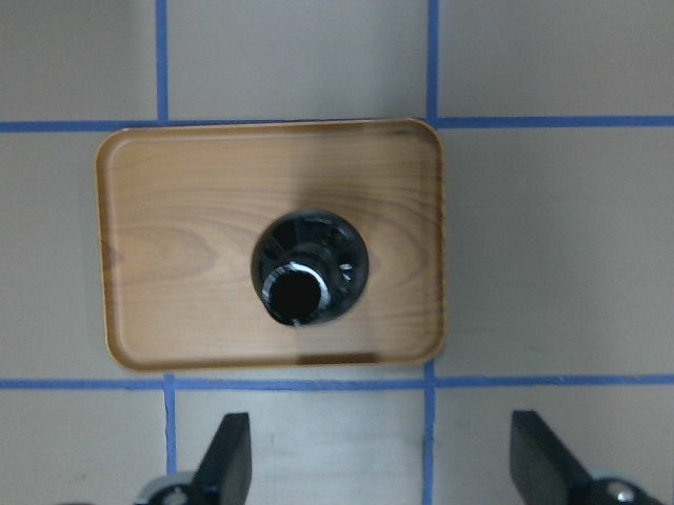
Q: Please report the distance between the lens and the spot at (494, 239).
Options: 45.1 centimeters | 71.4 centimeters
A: 45.1 centimeters
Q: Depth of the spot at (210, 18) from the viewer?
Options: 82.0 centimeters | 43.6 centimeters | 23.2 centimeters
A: 43.6 centimeters
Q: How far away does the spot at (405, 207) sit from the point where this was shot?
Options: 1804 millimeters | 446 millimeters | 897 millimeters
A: 446 millimeters
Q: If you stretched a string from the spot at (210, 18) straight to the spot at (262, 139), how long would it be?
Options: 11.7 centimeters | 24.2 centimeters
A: 11.7 centimeters
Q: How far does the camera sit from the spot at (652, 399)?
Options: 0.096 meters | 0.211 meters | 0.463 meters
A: 0.463 meters
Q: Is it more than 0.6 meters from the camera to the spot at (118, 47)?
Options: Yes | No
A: No
